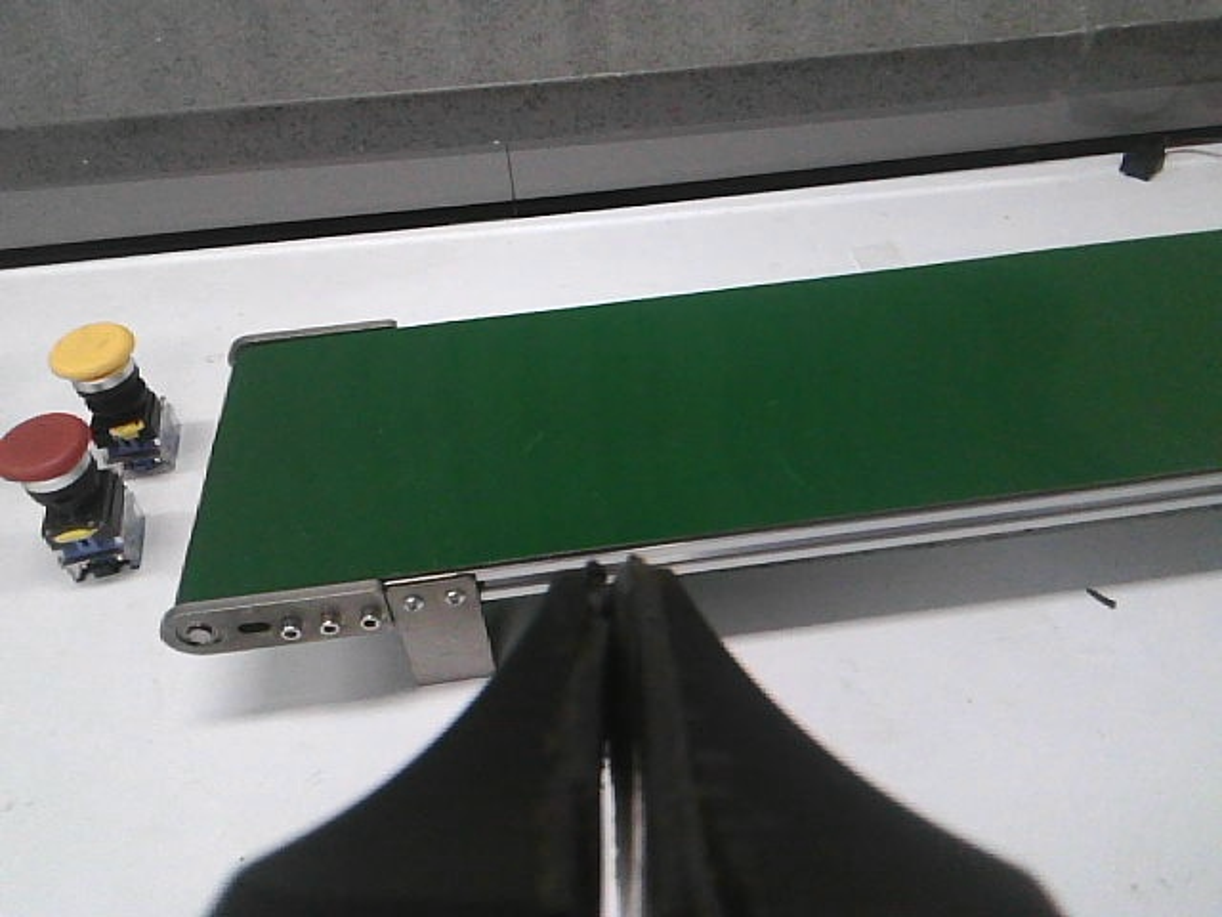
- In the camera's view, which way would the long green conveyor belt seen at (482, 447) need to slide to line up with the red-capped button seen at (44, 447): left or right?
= left
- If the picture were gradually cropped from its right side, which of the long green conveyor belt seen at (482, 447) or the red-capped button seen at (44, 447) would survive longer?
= the red-capped button
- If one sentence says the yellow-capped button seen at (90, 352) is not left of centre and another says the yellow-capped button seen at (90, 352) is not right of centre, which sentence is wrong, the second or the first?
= the first
